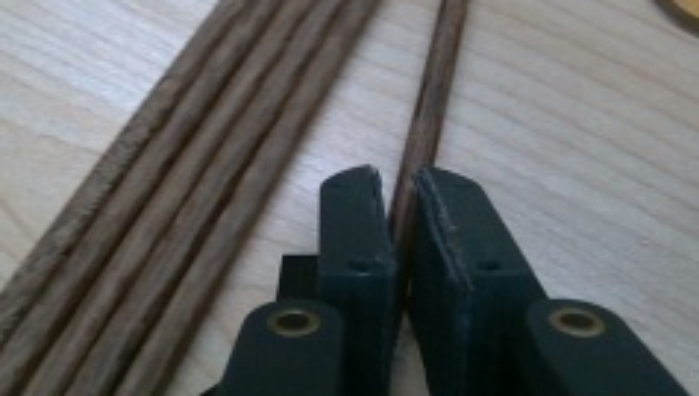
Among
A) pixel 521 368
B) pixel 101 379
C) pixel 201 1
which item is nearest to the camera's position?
pixel 521 368

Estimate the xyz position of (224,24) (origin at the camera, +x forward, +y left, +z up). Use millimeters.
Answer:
(125, 25, 34)

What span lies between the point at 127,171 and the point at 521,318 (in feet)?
0.253

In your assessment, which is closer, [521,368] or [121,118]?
[521,368]

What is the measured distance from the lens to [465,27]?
0.127 meters

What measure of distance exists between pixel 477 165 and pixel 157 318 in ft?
0.209

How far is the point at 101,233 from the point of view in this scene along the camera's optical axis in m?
0.113

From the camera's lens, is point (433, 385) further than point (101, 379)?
No

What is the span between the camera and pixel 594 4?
12.8 cm

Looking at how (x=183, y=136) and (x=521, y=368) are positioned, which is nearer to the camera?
(x=521, y=368)

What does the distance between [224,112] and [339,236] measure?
4.9 cm

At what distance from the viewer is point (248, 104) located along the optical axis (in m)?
0.121

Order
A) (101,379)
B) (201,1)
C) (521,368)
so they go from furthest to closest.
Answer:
1. (201,1)
2. (101,379)
3. (521,368)

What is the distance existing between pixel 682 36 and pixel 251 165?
0.289 feet

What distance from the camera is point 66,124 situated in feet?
0.405

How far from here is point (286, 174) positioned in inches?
4.71

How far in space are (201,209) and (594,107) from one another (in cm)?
7.6

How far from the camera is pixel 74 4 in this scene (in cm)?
13.1

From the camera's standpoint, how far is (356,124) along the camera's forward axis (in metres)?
0.122

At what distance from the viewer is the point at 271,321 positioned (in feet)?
0.230

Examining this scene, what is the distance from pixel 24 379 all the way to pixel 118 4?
7.5 centimetres

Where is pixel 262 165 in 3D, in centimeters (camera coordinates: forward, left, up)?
(11.6, 1.6, 0.6)

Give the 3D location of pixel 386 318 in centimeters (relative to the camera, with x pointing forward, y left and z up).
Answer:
(7.5, -0.4, -1.4)
